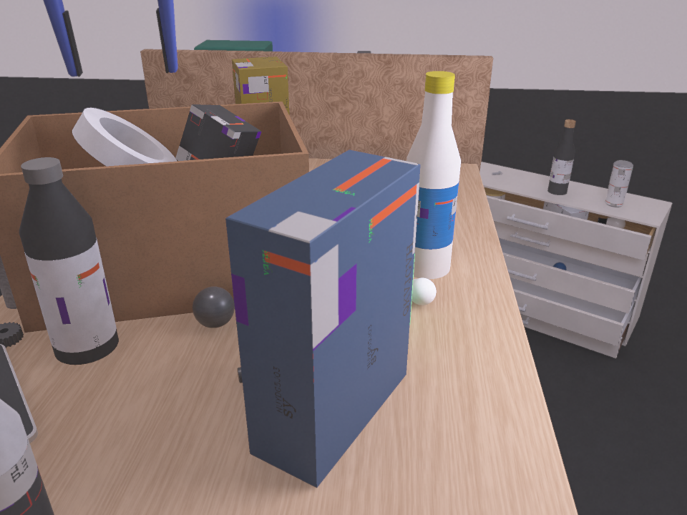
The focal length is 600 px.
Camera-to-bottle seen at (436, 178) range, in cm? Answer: 65.3 centimetres
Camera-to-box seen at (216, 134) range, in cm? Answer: 62.6 centimetres
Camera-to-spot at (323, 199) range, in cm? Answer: 40.4 centimetres
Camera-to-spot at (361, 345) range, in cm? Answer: 45.5 centimetres
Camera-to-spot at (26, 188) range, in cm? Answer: 55.3 centimetres
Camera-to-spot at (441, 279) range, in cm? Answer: 71.5 centimetres
